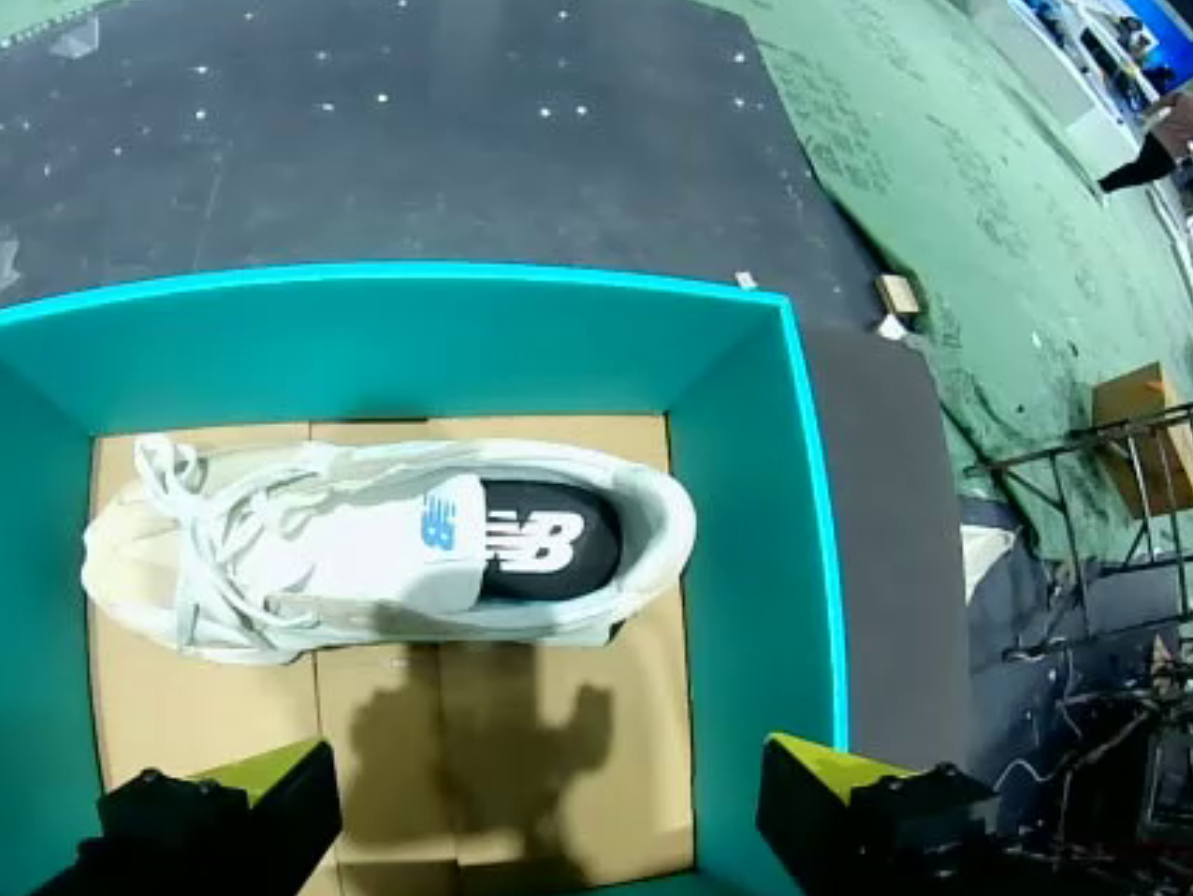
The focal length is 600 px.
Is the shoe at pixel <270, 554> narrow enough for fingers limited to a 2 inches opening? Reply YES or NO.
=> NO
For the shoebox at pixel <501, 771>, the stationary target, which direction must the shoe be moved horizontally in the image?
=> right
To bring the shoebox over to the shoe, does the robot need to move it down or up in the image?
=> up
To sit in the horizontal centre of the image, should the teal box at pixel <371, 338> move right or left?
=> right
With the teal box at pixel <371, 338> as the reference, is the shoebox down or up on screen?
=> down
